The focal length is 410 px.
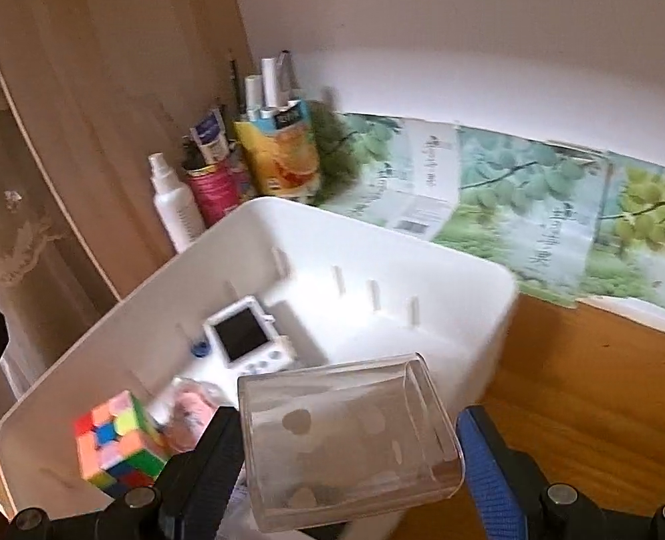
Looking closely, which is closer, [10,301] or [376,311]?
[376,311]

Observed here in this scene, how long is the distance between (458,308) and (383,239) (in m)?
0.072

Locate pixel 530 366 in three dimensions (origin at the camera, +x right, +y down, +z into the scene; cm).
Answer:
(14.7, 6.9, 27.4)

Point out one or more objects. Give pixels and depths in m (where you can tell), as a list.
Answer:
- clear plastic box (346, 441)
- white bin (414, 268): 0.286 m

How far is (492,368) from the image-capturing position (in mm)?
262

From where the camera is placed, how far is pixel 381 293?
1.074ft

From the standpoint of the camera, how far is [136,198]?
0.410m

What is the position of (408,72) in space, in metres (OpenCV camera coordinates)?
(0.074, -0.201, 0.379)

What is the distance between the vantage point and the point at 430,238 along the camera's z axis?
40.8 cm

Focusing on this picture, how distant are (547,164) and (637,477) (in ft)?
0.935

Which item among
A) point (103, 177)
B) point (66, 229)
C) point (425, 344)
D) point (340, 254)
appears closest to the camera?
point (425, 344)

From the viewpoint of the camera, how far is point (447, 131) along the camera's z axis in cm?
39.6

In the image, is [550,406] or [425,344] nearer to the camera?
[550,406]

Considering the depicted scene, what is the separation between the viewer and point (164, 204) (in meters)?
0.405

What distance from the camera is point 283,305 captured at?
0.371 meters

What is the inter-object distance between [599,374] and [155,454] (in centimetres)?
32.1

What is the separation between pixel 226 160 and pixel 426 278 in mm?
256

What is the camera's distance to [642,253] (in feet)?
1.079
